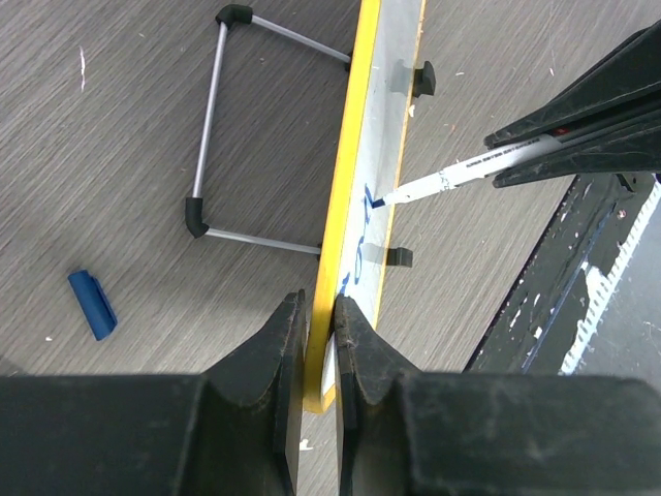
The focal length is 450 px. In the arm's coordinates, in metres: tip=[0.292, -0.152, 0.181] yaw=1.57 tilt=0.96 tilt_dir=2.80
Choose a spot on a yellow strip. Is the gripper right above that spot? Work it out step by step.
Yellow strip: at (316, 402)
Where the gripper would land: (213, 279)
Offset right in the image ≈ -0.008 m, after correcting for the viewing angle (in raw pixels, the point is right of the landing spot)
Offset up in the image ≈ -0.026 m
Image right, in the arm's axes = (cos(yaw), sin(yaw)) = (cos(1.57), sin(1.57)) = (0.001, 1.000)
Image up, in the arm's axes = (-sin(yaw), cos(yaw)) = (-1.000, 0.001)
Move = offset right × image right + offset up × image up = -0.008 × (0.001, 1.000) + (-0.026) × (-1.000, 0.001) = (0.026, -0.008) m
Goal = tip + move = (0.292, -0.152) + (0.026, -0.008) = (0.318, -0.160) m
Distance to move = √(0.026² + (-0.008)²) = 0.027 m
Lined up (within 0.02 m)? 0.027 ≥ 0.02, so no
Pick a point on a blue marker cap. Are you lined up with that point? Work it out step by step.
Blue marker cap: at (94, 304)
Where the gripper would land: (213, 279)
Offset right in the image ≈ -0.072 m
Offset up in the image ≈ -0.012 m
Image right, in the arm's axes = (cos(yaw), sin(yaw)) = (cos(1.57), sin(1.57)) = (0.001, 1.000)
Image up, in the arm's axes = (-sin(yaw), cos(yaw)) = (-1.000, 0.001)
Move = offset right × image right + offset up × image up = -0.072 × (0.001, 1.000) + (-0.012) × (-1.000, 0.001) = (0.012, -0.072) m
Goal = tip + move = (0.292, -0.152) + (0.012, -0.072) = (0.304, -0.224) m
Distance to move = √(0.012² + (-0.072)²) = 0.073 m
Lined up (within 0.02 m)? 0.073 ≥ 0.02, so no
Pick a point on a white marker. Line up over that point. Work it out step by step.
White marker: at (508, 155)
Where the gripper would land: (213, 279)
Offset right in the image ≈ 0.087 m
Offset up in the image ≈ 0.058 m
Image right, in the arm's axes = (cos(yaw), sin(yaw)) = (cos(1.57), sin(1.57)) = (0.001, 1.000)
Image up, in the arm's axes = (-sin(yaw), cos(yaw)) = (-1.000, 0.001)
Move = offset right × image right + offset up × image up = 0.087 × (0.001, 1.000) + 0.058 × (-1.000, 0.001) = (-0.058, 0.087) m
Goal = tip + move = (0.292, -0.152) + (-0.058, 0.087) = (0.234, -0.065) m
Distance to move = √((-0.058)² + 0.087²) = 0.105 m
Lined up to begin with (within 0.02 m)? 0.105 ≥ 0.02, so no
